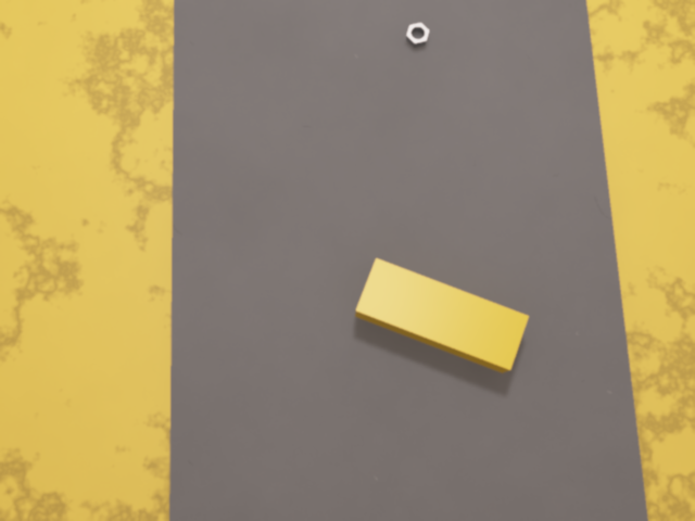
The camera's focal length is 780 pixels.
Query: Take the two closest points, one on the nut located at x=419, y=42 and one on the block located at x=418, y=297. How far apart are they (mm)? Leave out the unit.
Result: 111
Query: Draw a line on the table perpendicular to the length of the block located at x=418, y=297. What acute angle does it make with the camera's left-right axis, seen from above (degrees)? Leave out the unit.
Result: 72
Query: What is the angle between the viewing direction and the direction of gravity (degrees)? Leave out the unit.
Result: 13
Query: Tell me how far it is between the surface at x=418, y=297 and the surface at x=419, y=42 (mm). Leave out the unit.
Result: 128
